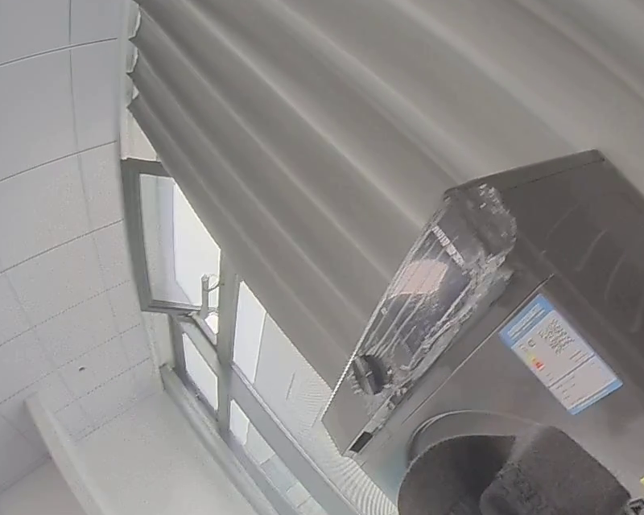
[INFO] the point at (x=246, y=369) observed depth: 3.0 metres.
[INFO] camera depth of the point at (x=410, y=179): 1.0 metres.
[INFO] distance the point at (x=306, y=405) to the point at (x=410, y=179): 2.0 metres.
